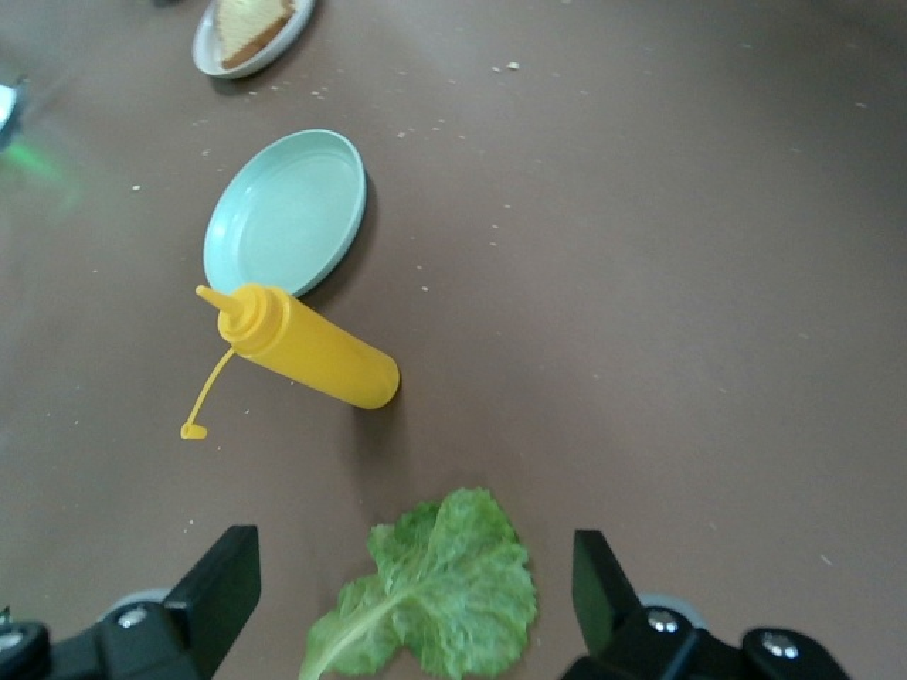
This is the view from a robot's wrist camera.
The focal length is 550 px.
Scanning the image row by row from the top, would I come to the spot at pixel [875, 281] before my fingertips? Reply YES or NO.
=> YES
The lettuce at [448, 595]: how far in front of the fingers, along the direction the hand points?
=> ~171 mm
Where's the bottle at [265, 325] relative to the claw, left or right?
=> left
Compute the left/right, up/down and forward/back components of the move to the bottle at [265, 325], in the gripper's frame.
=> left by 97 mm, up by 52 mm and forward by 156 mm
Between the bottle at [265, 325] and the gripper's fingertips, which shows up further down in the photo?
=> the gripper's fingertips
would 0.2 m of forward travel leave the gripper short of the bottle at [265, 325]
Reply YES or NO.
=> NO
